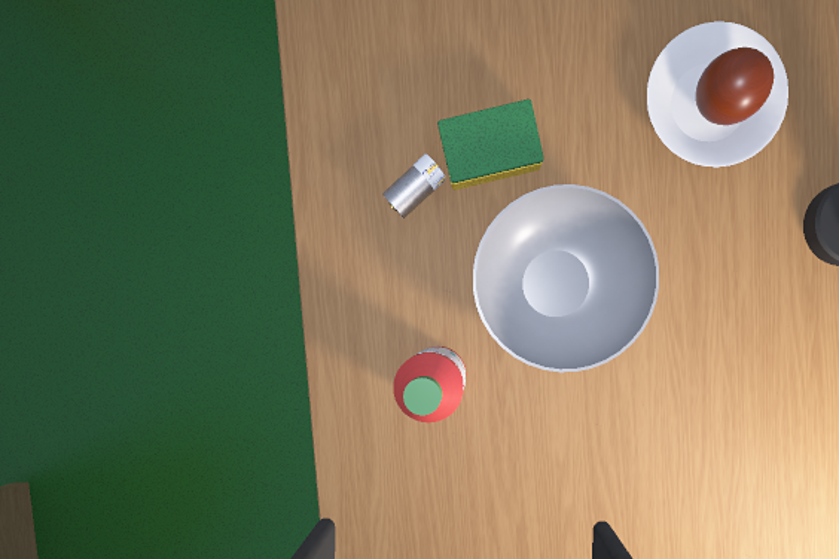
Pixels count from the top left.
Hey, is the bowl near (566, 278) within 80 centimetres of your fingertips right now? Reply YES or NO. YES.
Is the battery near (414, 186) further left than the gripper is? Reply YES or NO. YES.
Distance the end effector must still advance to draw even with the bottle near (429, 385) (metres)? 0.216 metres.
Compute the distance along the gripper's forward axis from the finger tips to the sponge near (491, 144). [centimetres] 32.3 centimetres.
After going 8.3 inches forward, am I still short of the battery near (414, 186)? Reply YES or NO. YES.
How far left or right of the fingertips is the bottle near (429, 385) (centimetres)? 3.0 centimetres left.
